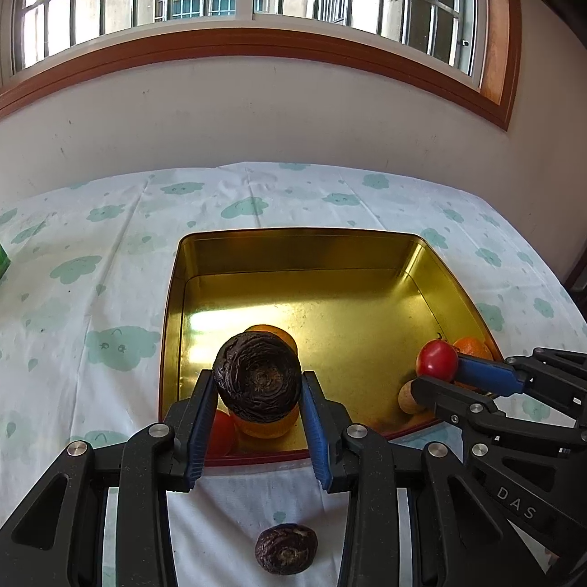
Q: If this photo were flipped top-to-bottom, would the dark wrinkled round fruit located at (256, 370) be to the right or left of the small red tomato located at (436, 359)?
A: left
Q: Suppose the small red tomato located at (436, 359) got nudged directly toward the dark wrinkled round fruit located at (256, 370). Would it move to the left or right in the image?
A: left
